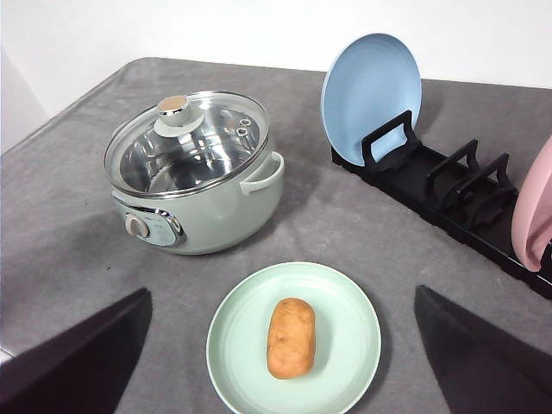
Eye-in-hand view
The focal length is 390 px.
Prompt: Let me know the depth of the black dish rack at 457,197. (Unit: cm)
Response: 54.1 cm

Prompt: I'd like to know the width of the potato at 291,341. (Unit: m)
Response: 0.051 m

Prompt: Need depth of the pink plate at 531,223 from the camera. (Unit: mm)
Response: 404 mm

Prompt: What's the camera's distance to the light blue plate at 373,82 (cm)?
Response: 62.8 cm

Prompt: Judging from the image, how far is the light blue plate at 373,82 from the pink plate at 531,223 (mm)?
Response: 332 mm

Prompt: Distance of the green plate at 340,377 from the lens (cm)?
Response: 42.5 cm

